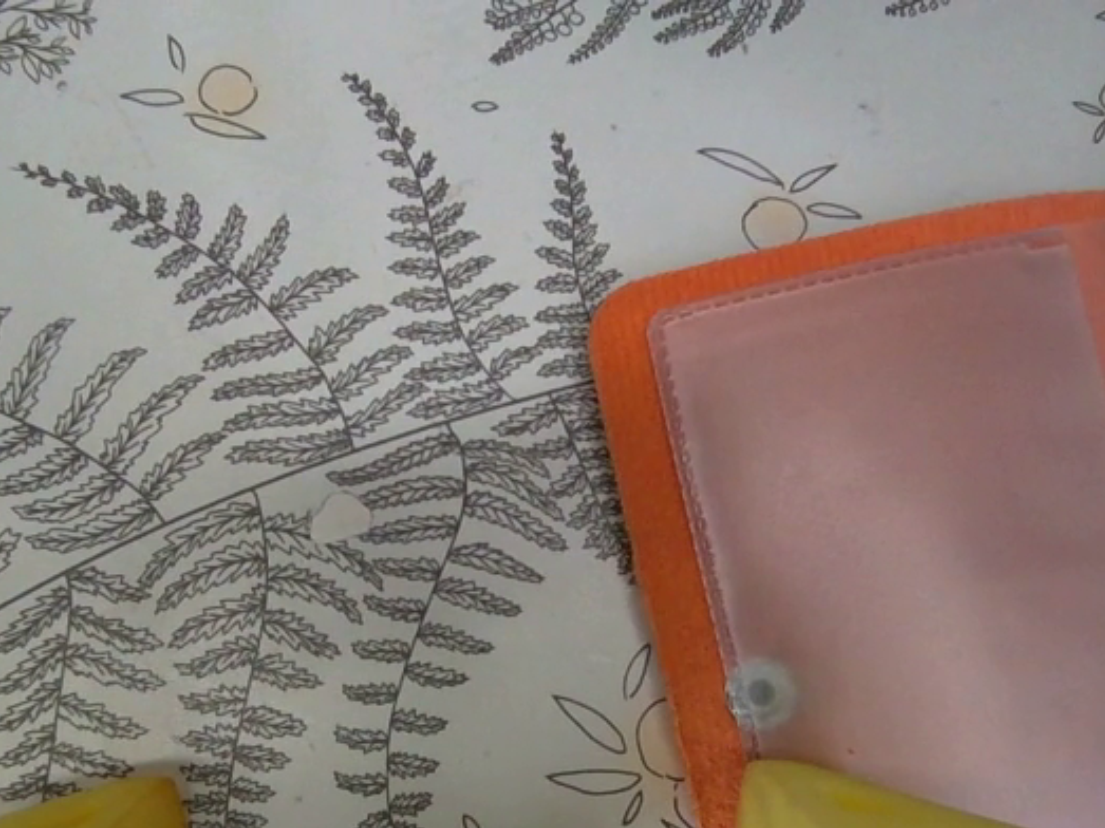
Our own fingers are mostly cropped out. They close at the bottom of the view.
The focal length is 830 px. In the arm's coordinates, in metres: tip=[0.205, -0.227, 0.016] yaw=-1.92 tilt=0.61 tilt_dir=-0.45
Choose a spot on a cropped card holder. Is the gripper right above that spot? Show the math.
Cropped card holder: pixel (882, 486)
Going straight down, the gripper lands at: (458, 803)
Gap right in the picture ≈ 0.053 m
Gap up in the picture ≈ 0.038 m
Picture right, in the arm's axes = (cos(yaw), sin(yaw)) = (cos(-1.92), sin(-1.92)) = (-0.342, -0.940)
Picture up, in the arm's axes = (-sin(yaw), cos(yaw)) = (0.940, -0.342)
Move = gap right · picture right + gap up · picture up = 0.053 · (-0.342, -0.940) + 0.038 · (0.940, -0.342) = (0.018, -0.063) m
New position = tip + move = (0.205, -0.227) + (0.018, -0.063) = (0.223, -0.290) m
Length of the move = √(0.018² + (-0.063)²) = 0.066 m
Lined up (within 0.02 m)? 0.066 ≥ 0.02, so no
